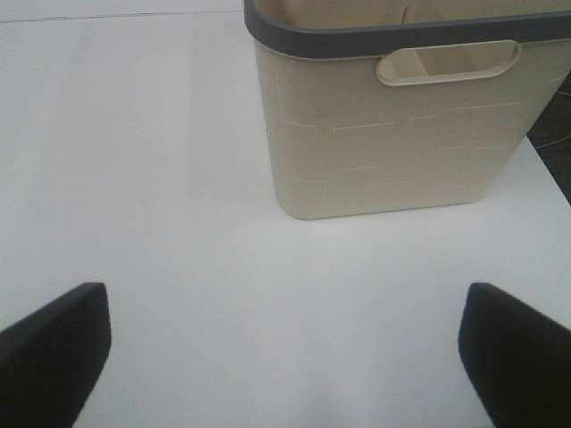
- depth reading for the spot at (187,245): 415 mm
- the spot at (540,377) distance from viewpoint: 89 mm
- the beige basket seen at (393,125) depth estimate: 319 mm
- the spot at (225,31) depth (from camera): 638 mm
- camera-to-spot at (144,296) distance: 383 mm
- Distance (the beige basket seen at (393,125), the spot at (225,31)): 403 mm
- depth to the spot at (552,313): 373 mm
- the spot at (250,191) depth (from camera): 455 mm
